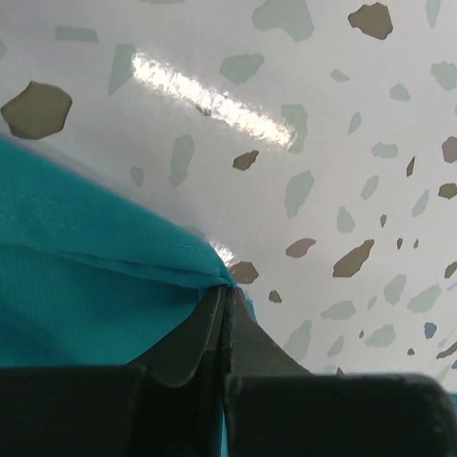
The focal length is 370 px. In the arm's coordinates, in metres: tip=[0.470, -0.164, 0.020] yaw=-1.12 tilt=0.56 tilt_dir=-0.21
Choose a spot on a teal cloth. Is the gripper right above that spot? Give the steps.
Teal cloth: pixel (193, 271)
Spot straight below the gripper: (222, 286)
Gap right in the picture ≈ -0.013 m
Gap up in the picture ≈ 0.013 m
Picture right, in the arm's axes = (cos(yaw), sin(yaw)) = (cos(-1.12), sin(-1.12)) = (0.436, -0.900)
Picture up, in the arm's axes = (-sin(yaw), cos(yaw)) = (0.900, 0.436)
Move = gap right * picture right + gap up * picture up = -0.013 * (0.436, -0.900) + 0.013 * (0.900, 0.436) = (0.006, 0.017) m
Target = tip + move = (0.470, -0.164) + (0.006, 0.017) = (0.476, -0.147) m
Length of the move = sqrt(0.006^2 + 0.017^2) = 0.018 m
Lined up (within 0.02 m)? 0.018 < 0.02, so yes
